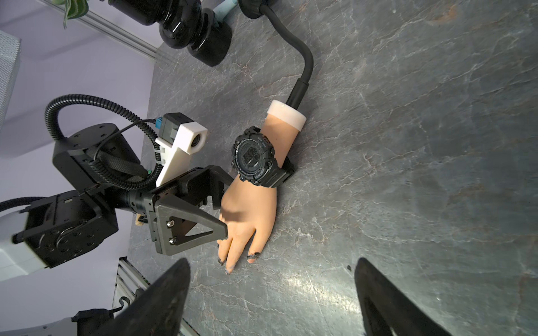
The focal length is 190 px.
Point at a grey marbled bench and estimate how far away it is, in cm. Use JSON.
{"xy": [421, 145], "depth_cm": 17.3}
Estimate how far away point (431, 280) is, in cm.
15.7
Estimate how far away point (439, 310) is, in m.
0.152
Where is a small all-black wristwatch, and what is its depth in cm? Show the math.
Position in the image: (253, 158)
Edges: (236, 138), (278, 185)
Apparent span = √((278 − 236)² + (185 − 138)²) = 63 px
Physical span ≈ 7.0 cm
Depth = focal length × physical span / apparent span = 190 × 7.0 / 63 = 21.1 cm
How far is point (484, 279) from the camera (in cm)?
14.0
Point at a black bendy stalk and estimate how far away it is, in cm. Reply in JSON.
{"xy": [308, 67], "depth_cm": 24.0}
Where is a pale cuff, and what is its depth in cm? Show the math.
Position in the image: (287, 114)
Edges: (269, 106), (304, 123)
Apparent span = √((304 − 269)² + (123 − 106)²) = 39 px
Physical span ≈ 4.6 cm
Depth = focal length × physical span / apparent span = 190 × 4.6 / 39 = 22.4 cm
